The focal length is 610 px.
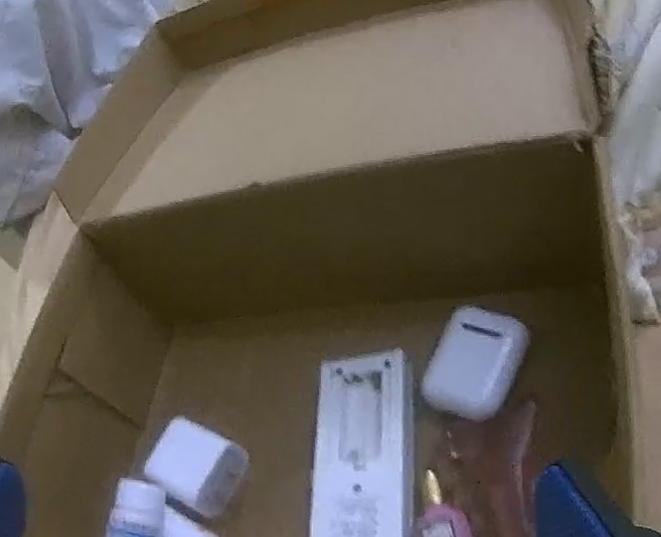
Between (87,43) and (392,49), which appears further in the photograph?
(87,43)

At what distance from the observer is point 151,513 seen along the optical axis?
27.4 cm

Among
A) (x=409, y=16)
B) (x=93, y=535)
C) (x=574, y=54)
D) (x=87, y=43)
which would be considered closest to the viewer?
(x=574, y=54)

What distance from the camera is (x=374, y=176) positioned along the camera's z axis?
0.873 feet

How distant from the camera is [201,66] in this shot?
0.442m

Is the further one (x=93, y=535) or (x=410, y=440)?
(x=93, y=535)

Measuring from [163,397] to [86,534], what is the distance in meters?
0.103

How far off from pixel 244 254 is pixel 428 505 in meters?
0.163

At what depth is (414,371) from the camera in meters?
0.314

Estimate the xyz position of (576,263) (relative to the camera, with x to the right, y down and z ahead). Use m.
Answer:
(0.122, -0.003, 0.288)

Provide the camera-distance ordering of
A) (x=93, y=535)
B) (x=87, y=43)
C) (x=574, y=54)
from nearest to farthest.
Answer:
(x=574, y=54) → (x=93, y=535) → (x=87, y=43)

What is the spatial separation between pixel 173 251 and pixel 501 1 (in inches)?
9.67

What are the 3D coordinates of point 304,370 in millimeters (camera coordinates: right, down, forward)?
(-14, 58, 343)

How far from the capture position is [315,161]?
0.925 ft

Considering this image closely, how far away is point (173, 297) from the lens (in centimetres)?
37.8

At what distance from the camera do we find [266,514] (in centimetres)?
29.6

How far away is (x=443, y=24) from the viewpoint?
1.116ft

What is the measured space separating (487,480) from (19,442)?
0.232 meters

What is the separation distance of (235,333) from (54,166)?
35.4cm

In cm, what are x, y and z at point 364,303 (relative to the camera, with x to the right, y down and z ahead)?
(1.9, 2.0, 35.2)

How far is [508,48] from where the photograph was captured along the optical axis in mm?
293

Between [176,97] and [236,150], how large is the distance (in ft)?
0.425
